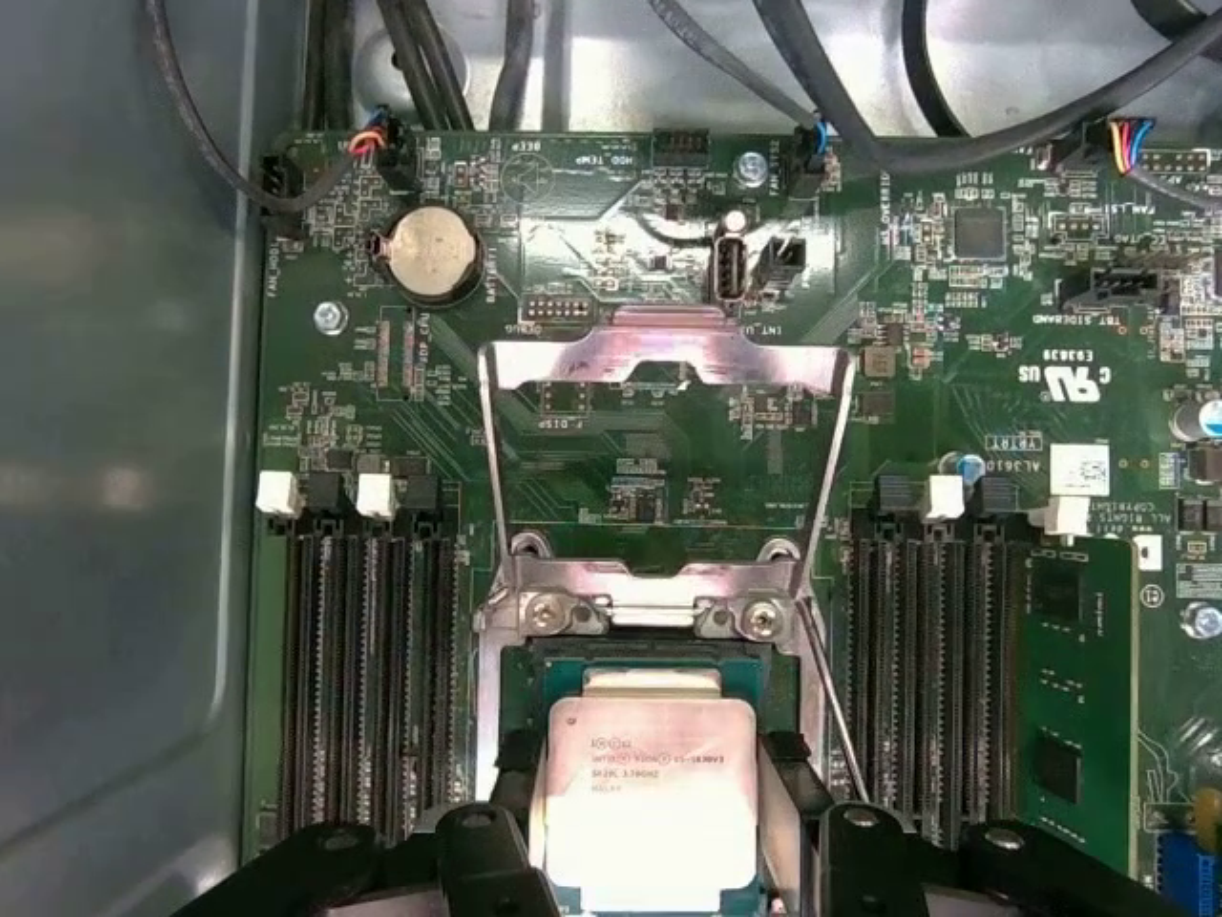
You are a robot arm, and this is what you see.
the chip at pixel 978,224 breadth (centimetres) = 1.1
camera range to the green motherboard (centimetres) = 16.8
